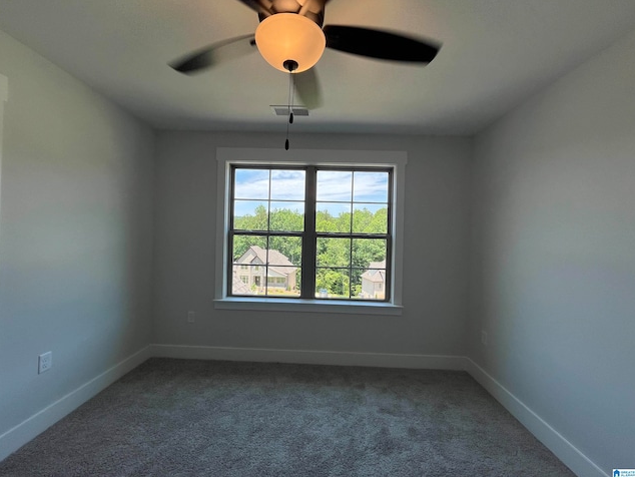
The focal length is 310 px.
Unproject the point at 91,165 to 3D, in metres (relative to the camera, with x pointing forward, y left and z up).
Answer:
(2.40, 1.77, 0.57)

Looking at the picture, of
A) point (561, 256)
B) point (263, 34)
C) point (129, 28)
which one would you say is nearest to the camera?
point (263, 34)

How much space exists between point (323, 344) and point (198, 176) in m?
2.20

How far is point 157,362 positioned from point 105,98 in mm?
2482

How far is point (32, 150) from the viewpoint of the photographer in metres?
1.91

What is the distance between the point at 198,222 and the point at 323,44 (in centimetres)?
252

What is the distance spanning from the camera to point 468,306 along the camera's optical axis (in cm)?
314

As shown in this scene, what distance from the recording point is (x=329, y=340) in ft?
10.5

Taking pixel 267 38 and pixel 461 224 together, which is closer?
pixel 267 38

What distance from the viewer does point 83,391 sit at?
7.74ft

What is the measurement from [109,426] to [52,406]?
417 millimetres

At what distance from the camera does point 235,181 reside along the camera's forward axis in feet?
11.1

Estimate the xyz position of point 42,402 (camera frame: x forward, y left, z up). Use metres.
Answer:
(2.03, 1.82, -1.08)

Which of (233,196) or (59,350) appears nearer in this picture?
(59,350)

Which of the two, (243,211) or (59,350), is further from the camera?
(243,211)

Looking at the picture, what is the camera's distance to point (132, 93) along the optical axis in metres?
2.41

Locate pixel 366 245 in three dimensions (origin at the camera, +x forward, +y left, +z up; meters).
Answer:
(3.32, -0.53, -0.07)

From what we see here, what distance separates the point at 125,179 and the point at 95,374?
1.68 meters

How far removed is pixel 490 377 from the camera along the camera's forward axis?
269cm

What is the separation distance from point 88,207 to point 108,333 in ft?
3.58

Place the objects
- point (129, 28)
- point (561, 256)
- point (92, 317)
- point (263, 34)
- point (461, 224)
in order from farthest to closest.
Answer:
1. point (461, 224)
2. point (92, 317)
3. point (561, 256)
4. point (129, 28)
5. point (263, 34)

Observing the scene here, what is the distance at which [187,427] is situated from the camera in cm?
208

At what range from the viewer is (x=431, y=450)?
1.92 m
